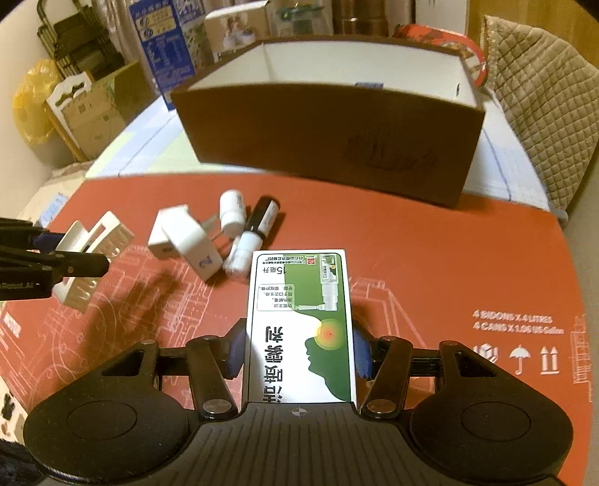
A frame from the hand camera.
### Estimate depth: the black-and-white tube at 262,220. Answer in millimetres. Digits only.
261

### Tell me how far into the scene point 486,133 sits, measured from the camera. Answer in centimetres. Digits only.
33.8

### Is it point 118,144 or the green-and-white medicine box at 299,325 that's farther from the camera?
point 118,144

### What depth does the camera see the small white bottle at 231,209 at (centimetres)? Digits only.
27.0

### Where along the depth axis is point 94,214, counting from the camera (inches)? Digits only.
13.9

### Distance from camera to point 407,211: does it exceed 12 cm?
Yes.

